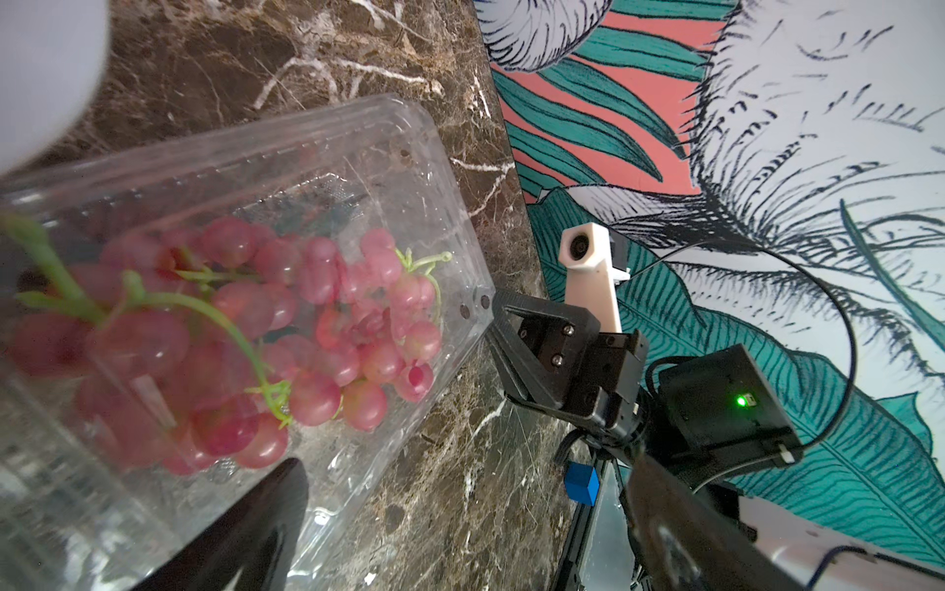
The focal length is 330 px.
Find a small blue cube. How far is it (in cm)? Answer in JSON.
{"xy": [582, 483], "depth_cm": 40.7}
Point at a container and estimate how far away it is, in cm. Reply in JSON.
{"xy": [74, 520], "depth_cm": 11.4}
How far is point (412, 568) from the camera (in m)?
0.224
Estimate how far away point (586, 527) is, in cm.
44.9
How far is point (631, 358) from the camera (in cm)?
18.9
